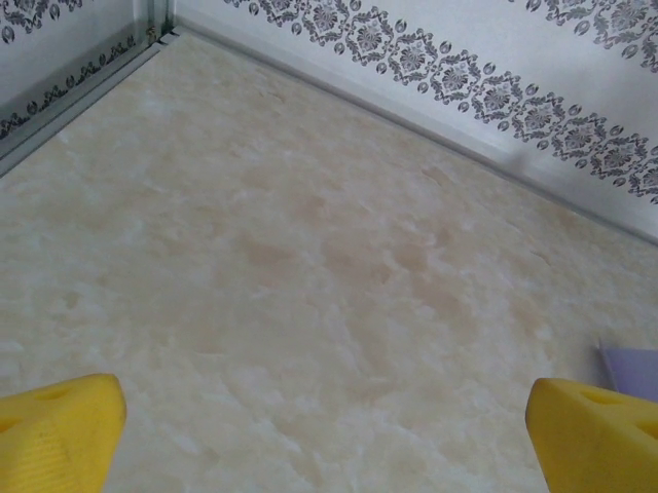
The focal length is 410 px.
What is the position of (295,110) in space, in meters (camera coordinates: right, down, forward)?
(-0.032, -0.169, 0.490)

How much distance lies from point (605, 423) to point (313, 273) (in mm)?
297

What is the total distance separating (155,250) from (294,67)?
345 mm

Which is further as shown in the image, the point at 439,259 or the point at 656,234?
the point at 656,234

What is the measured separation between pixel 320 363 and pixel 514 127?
418mm

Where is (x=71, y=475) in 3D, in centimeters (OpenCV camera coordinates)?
(-4.8, 4.3, 7.7)

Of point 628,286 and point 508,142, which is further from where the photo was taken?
point 508,142

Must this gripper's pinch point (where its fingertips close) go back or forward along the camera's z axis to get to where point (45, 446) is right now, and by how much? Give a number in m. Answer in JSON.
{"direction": "back", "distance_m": 0.023}

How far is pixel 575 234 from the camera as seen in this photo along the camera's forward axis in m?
0.516

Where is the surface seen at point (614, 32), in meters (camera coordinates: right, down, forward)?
(0.314, -0.234, 0.430)

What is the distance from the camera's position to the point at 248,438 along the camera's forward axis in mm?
270

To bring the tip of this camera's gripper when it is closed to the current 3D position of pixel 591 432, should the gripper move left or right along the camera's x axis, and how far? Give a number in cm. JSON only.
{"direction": "right", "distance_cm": 4.9}

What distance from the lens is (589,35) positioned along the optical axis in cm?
43.7

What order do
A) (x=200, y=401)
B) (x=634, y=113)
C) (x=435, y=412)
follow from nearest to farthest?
(x=200, y=401) < (x=435, y=412) < (x=634, y=113)

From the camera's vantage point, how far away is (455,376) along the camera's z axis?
0.345m

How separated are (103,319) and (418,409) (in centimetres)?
24.6

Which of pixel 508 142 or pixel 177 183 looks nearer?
pixel 177 183

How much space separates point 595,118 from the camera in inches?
19.55

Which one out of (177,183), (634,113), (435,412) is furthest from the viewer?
(634,113)

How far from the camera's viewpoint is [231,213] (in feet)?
1.224

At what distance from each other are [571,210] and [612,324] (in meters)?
0.178

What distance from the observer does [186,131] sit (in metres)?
0.414

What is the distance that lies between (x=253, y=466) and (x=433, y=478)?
0.131m

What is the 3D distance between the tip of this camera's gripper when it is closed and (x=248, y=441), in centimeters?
20.5

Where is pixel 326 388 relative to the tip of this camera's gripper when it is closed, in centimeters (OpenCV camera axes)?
(0.2, 7.1, 21.2)

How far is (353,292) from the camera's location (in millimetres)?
363

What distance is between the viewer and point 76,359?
0.266m
